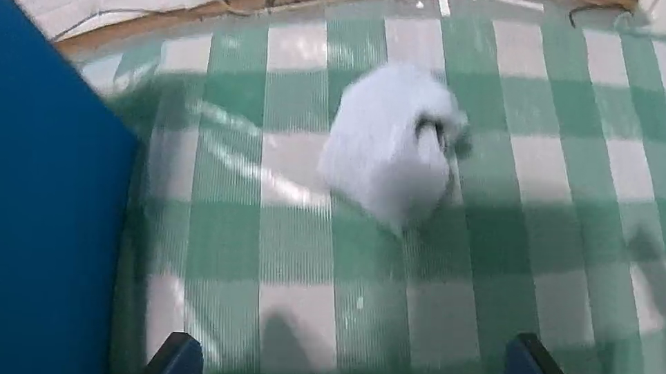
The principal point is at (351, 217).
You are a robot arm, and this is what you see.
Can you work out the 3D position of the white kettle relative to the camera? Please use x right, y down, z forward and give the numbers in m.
(0.592, -0.414, 0.562)
